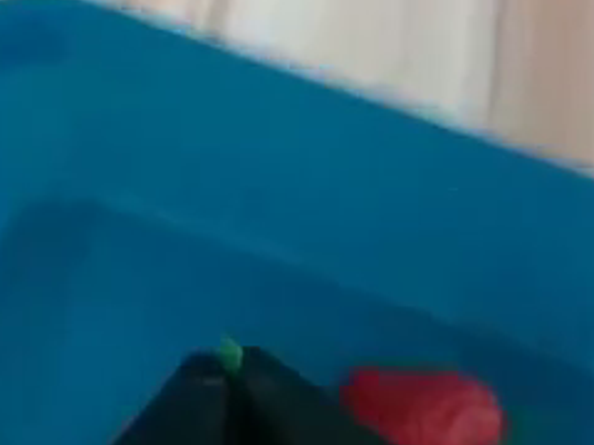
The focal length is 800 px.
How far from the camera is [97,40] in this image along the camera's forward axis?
0.473 feet

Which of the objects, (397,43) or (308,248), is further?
(397,43)

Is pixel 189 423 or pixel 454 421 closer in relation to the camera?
pixel 189 423

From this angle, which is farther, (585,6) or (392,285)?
(585,6)

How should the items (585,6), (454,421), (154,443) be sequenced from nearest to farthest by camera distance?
(154,443) → (454,421) → (585,6)

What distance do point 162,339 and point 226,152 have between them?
5.0 cm

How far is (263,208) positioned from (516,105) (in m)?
0.092

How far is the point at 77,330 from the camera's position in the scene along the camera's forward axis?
0.183m

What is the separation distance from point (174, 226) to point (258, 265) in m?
0.023

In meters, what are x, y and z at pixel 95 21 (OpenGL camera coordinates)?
(-0.036, 0.036, -0.140)

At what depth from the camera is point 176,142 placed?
17.1 centimetres

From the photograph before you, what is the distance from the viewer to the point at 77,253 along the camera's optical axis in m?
0.189

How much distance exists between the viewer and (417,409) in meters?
0.172

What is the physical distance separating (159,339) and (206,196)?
3.6 centimetres

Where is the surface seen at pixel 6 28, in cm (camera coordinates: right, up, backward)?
(-5.2, 3.5, -13.7)

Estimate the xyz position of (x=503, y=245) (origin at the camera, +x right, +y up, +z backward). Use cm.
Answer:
(4.2, -0.5, -18.0)

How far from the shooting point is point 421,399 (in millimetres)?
173

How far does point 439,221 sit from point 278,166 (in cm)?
3.6

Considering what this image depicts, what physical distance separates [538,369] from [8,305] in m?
0.133

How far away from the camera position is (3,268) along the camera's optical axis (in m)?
0.182

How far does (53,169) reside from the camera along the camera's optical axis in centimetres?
18.3

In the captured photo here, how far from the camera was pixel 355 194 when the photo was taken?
0.175 metres

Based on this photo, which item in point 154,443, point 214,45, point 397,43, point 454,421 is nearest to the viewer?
point 154,443
